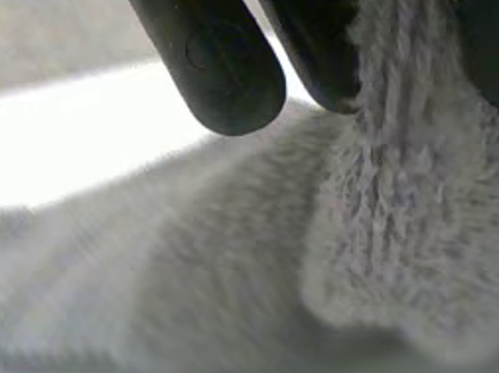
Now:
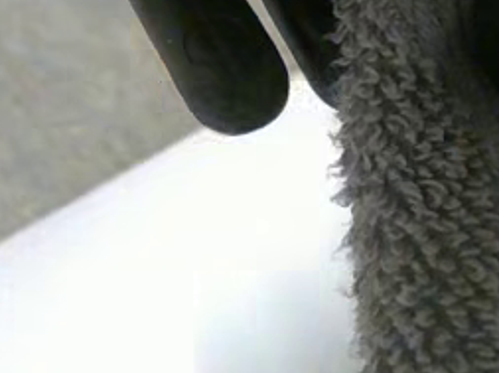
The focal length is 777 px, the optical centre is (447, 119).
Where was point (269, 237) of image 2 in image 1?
[22, 168]
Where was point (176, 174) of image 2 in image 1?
out of view
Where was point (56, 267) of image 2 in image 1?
out of view
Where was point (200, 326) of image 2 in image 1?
out of view
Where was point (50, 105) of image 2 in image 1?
out of view
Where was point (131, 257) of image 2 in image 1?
out of view
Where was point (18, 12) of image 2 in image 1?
out of view
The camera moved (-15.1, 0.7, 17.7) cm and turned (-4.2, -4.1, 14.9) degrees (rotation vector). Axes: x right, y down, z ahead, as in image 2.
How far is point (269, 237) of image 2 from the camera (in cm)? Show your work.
Match in image 1: (22, 168)
Lens distortion: small
With the camera's turn undone = (22, 168) rotated by (4.2, 4.1, -14.9) degrees = (112, 207)
Parallax in x = 112 - 269 = -157 px
Pixels from centre = 112 - 447 = -335 px
Depth = (focal length * move right - pixels from centre * move ahead) / parallax = (777 * (-15.1) - (-335) * 17.7) / (-157) = (-11732.7 - (-5929.5)) / (-157) = -5803.2 / (-157) = 37.0 cm
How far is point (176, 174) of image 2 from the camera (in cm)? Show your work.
Match in image 1: out of view, so can't triangulate
Depth by eye: about 45.5 cm
